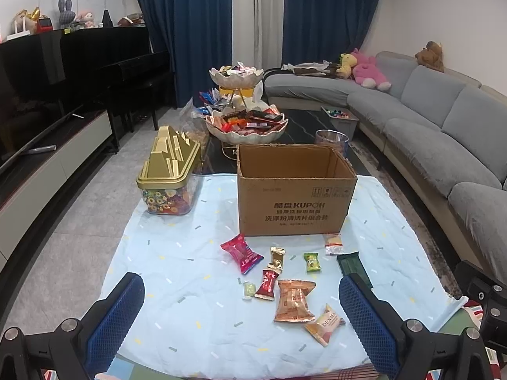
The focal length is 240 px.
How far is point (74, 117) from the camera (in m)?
1.44
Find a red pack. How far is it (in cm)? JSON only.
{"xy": [241, 253], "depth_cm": 45.0}
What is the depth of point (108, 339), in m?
0.07
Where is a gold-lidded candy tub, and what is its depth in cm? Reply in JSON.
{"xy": [169, 180], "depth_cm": 51.6}
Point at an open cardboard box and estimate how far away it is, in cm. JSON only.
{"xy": [296, 191], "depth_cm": 44.1}
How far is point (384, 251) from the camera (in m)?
0.47
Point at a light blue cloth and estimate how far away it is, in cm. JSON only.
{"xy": [174, 266], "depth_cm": 45.8}
